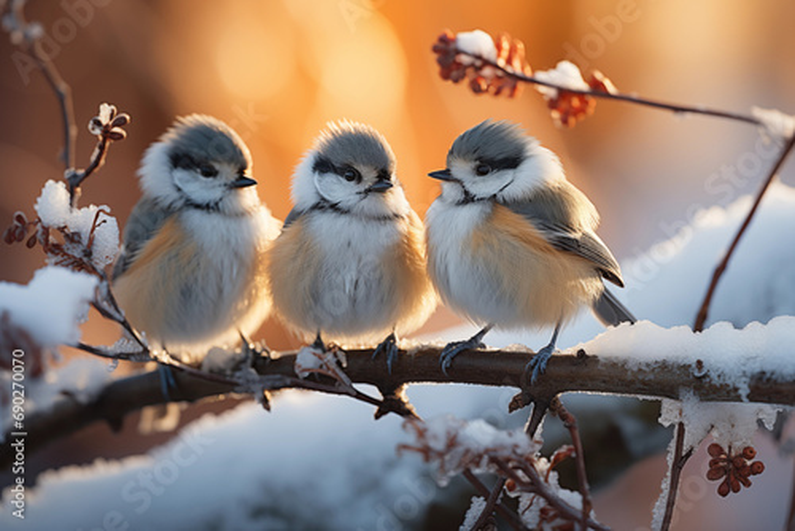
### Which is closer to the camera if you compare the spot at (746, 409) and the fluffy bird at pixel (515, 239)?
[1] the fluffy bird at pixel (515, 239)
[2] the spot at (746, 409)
2

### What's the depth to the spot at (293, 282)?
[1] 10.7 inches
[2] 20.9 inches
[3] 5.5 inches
2

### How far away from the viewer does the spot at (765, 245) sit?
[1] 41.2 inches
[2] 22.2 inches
2

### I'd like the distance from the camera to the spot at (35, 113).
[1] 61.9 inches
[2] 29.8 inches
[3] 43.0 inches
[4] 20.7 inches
2

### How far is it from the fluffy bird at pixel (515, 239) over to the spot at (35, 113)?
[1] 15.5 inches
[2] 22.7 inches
1

